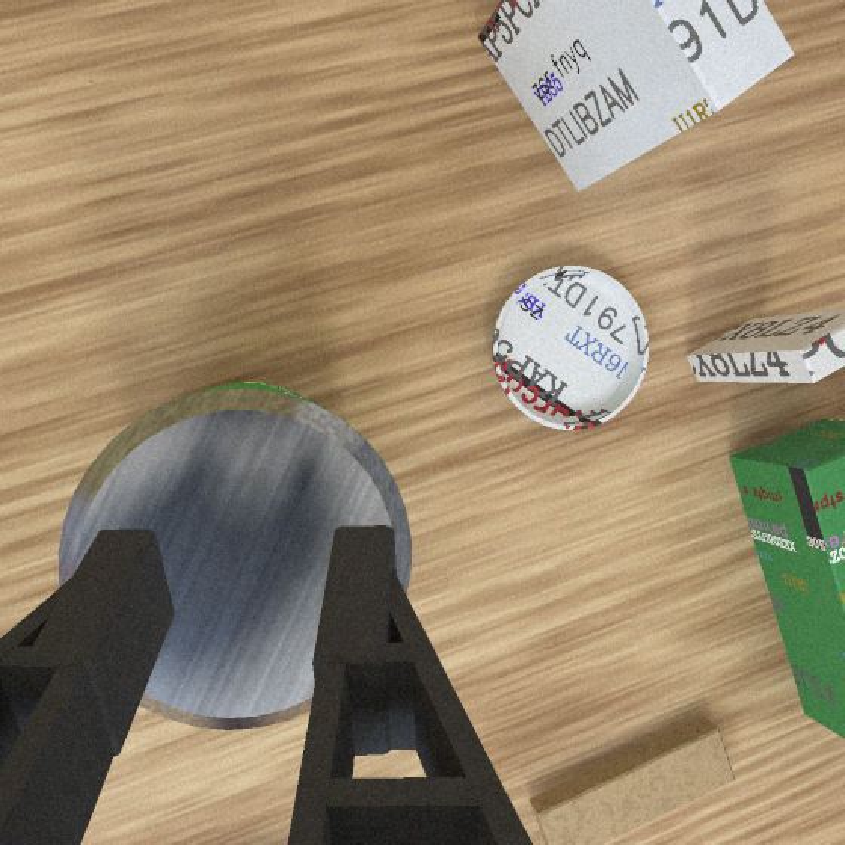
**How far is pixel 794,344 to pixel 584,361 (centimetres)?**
7cm

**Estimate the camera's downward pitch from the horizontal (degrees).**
79°

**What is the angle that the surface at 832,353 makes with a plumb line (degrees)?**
90°

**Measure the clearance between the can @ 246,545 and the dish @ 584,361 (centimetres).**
6cm

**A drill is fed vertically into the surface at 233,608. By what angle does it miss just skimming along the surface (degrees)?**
90°

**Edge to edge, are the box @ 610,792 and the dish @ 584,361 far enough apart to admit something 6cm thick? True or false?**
true

